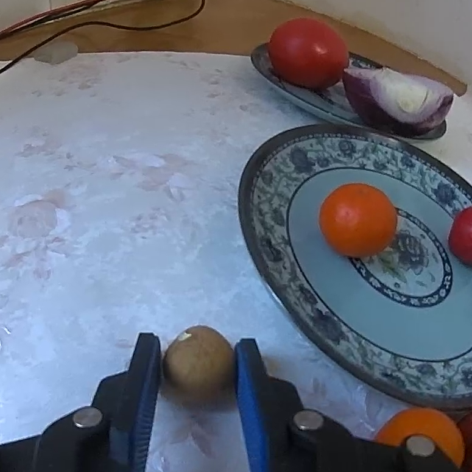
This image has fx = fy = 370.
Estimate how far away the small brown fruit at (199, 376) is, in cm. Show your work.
True size ~ 2.6 cm
Endpoints: (199, 325), (199, 407)
Size in pixels = 407 - 325 = 82 px
Distance = focal length * true size / size in pixels = 370 * 2.6 / 82 = 11.7 cm
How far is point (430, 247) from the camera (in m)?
0.172
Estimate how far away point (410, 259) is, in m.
0.164
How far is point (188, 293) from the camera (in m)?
0.147
